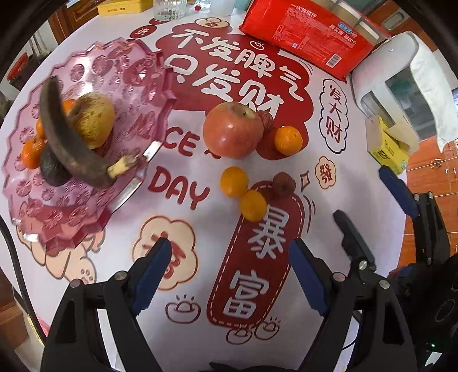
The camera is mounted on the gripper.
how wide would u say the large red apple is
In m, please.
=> 0.065 m
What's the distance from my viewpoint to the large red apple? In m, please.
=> 0.173 m
